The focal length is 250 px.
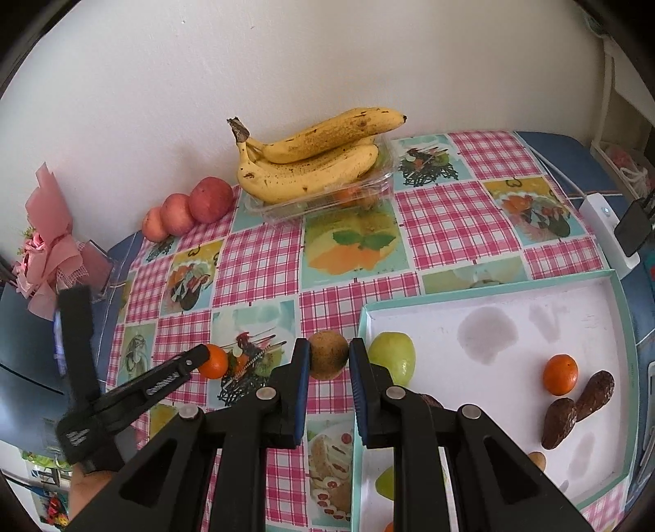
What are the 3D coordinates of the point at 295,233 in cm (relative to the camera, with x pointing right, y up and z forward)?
(-3.9, 6.1, 31.3)

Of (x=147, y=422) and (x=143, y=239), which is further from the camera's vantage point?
(x=143, y=239)

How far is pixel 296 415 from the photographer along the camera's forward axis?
71 millimetres

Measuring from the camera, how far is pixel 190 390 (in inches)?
10.05

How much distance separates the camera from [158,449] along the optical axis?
4.6 cm

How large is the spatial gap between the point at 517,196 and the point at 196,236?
19.51 inches

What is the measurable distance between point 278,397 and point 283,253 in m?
0.237

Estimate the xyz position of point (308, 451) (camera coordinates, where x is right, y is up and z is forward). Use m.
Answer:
(-0.017, -0.155, 0.190)

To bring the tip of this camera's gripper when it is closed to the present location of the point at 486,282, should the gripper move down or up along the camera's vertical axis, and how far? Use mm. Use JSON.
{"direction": "up", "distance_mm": 35}

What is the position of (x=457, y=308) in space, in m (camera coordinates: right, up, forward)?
(0.118, -0.024, 0.204)

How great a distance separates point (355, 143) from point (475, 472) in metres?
0.317

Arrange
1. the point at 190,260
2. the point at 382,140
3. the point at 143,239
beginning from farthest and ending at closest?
the point at 143,239
the point at 190,260
the point at 382,140

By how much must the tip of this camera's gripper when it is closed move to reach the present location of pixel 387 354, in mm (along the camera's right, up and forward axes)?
(43, -17, 46)

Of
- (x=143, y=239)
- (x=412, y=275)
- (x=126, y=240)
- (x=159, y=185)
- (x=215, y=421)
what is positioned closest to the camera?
(x=215, y=421)

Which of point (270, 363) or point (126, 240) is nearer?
point (270, 363)

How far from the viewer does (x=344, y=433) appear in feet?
0.625

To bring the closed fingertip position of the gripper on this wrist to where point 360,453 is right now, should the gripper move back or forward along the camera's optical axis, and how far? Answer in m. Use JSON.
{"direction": "forward", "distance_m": 0.031}

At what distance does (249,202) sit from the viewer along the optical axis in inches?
11.25

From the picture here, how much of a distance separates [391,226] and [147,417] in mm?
417

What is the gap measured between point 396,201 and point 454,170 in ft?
0.343

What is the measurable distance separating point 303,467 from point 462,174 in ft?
1.272

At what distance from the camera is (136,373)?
0.295 m

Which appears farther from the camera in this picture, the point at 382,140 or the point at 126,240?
the point at 126,240

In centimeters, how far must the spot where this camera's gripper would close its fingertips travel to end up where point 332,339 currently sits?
0.8

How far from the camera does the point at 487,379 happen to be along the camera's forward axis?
0.168m

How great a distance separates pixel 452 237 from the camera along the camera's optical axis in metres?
0.236

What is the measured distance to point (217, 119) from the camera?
0.315m
